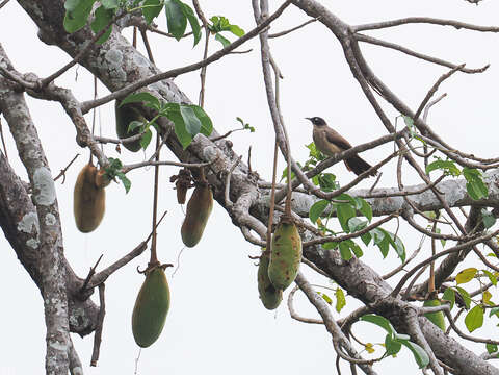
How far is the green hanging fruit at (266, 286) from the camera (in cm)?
1357.9
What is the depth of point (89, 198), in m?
13.823
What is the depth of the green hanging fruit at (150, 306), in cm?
1384.0
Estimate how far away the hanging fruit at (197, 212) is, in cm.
1397.8
